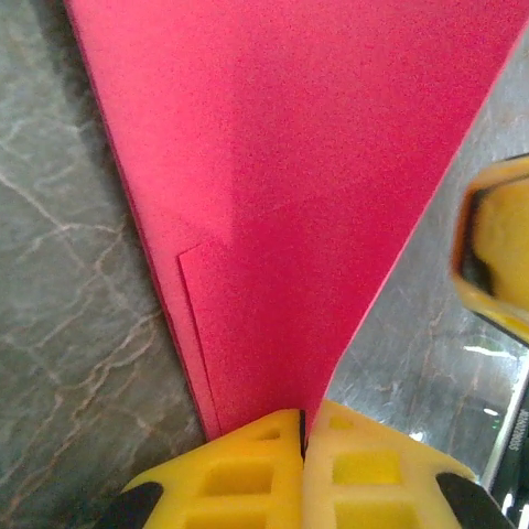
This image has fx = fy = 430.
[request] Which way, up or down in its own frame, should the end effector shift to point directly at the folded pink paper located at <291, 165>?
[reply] up
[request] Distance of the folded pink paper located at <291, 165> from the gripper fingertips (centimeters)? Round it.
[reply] approx 6 centimetres
